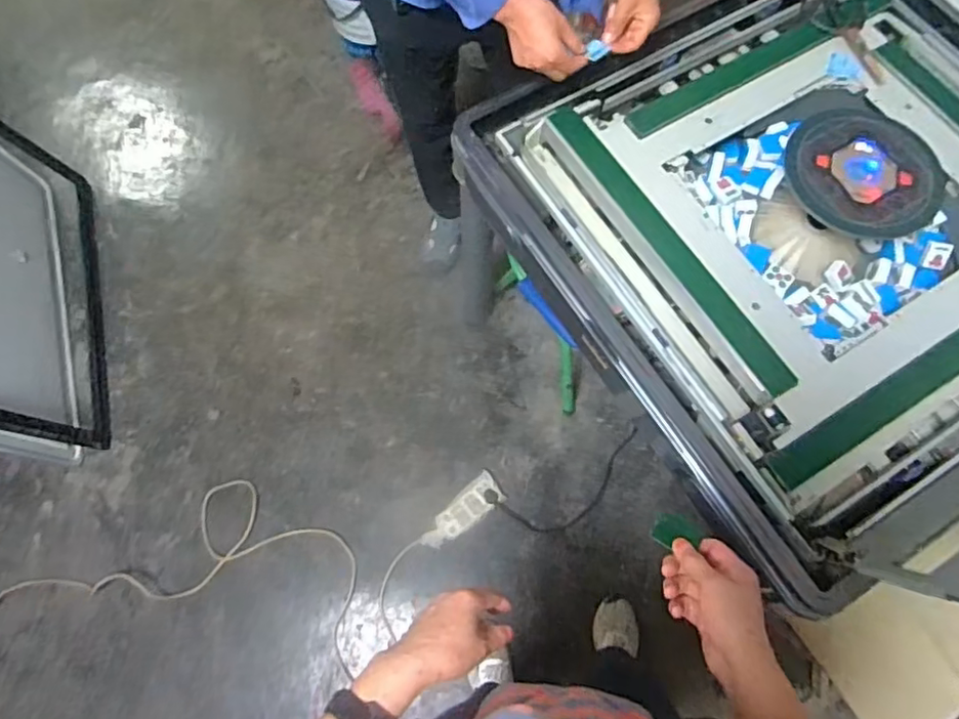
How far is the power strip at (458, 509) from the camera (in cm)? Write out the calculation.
Endpoints: (422, 545), (492, 476)
Physical size ≈ 25.3 cm
Size in pixels = √((492 - 422)² + (545 - 476)²) = 98 px
Focal length ≈ 610 px
Depth = focal length · physical size / size in pixels = 610 · 25.3 / 98 = 157.5 cm
